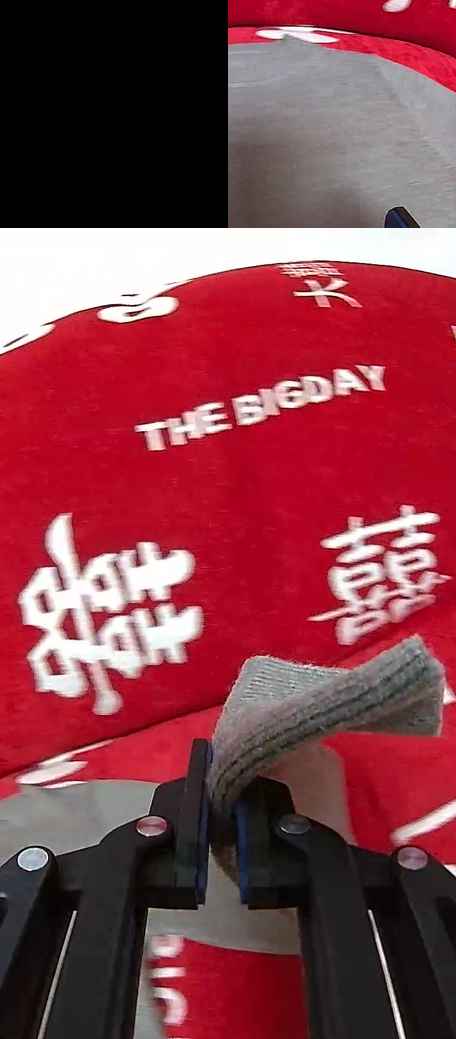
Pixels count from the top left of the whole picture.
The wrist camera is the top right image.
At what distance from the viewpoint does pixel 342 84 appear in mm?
251

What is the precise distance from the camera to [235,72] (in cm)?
23.2

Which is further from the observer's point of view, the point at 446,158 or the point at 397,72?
the point at 397,72

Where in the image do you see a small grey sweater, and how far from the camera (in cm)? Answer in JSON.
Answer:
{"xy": [255, 149], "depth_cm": 17.7}

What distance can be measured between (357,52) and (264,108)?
16.2 centimetres

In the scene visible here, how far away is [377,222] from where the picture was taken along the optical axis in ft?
0.532

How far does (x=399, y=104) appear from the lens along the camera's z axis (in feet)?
0.824

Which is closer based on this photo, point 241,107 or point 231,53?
point 241,107

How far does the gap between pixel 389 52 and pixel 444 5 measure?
11.3cm

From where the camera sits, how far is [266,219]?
0.473 feet

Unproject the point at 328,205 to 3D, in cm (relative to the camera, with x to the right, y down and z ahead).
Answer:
(-0.7, 5.9, 16.2)

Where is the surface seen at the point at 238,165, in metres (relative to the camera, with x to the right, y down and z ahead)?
(-0.070, 0.035, 0.164)

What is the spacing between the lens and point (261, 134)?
0.188 m

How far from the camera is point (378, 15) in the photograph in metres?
0.332

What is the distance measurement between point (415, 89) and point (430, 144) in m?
0.073

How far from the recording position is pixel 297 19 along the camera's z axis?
0.321 meters

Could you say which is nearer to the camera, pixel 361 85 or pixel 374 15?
pixel 361 85

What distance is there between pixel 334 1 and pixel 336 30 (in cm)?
6.0
